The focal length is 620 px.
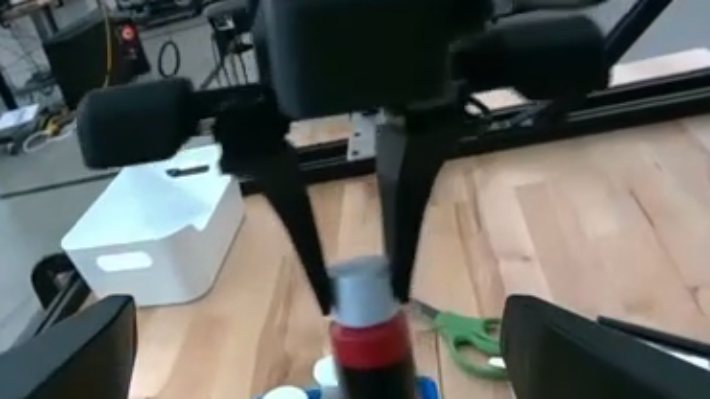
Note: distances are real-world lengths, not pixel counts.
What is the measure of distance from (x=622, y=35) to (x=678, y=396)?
25.84 inches

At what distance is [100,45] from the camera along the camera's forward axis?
172.48 inches

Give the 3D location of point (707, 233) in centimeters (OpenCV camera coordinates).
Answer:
(27.2, 2.7, 52.8)

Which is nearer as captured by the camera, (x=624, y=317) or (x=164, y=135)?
(x=164, y=135)

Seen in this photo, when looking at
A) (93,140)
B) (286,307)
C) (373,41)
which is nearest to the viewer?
(373,41)

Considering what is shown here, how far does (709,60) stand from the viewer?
79.3 centimetres

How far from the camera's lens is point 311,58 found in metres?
0.17

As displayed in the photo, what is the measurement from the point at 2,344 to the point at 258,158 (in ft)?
7.97

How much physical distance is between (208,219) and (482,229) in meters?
0.26

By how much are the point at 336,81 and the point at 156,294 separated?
470 millimetres

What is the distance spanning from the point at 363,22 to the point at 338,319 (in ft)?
0.43

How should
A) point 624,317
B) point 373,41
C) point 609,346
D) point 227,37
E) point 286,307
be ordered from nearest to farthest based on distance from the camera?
point 609,346 → point 373,41 → point 624,317 → point 286,307 → point 227,37

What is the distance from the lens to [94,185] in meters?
3.33

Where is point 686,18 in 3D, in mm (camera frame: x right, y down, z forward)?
(1557, -865, 3216)

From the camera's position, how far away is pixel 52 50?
4.06 m

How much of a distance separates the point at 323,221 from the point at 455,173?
0.15 metres

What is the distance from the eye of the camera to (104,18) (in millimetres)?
4366

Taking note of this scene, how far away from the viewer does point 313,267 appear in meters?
0.24

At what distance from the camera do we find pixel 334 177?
29.39 inches

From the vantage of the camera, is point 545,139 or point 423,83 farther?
point 545,139

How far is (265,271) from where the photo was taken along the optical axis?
1.999ft

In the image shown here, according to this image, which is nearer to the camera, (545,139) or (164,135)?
(164,135)

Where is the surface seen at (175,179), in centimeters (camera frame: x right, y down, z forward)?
(-21.7, -2.4, 72.8)
